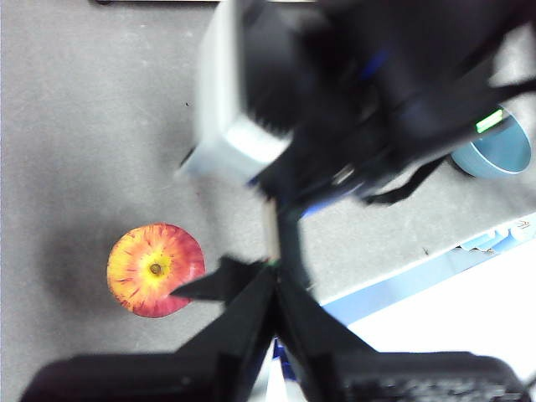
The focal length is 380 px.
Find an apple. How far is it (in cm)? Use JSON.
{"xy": [157, 257], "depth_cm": 28.5}
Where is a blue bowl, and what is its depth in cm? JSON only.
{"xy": [501, 154], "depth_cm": 54.9}
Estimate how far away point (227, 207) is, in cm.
39.5
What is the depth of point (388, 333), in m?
0.407
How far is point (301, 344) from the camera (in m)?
0.081
